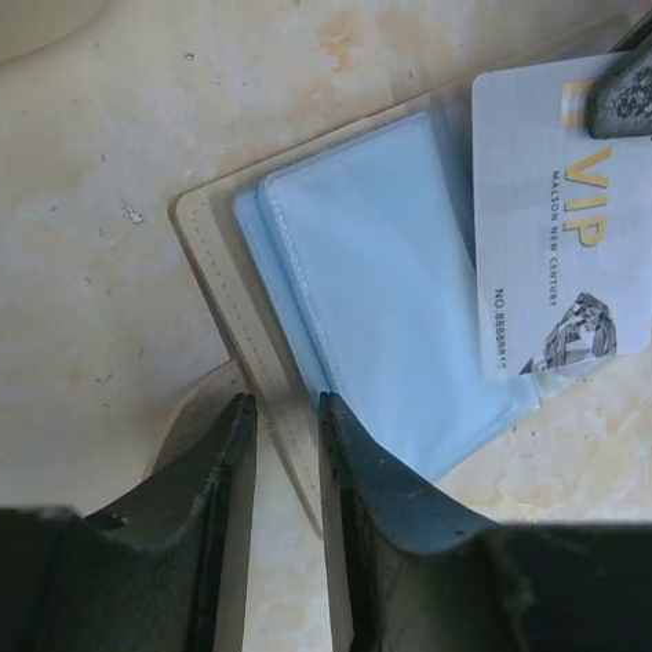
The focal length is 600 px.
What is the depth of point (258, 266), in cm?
14.7
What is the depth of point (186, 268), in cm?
14.6
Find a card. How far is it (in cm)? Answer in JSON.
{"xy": [569, 189], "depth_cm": 16.0}
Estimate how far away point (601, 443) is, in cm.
20.8
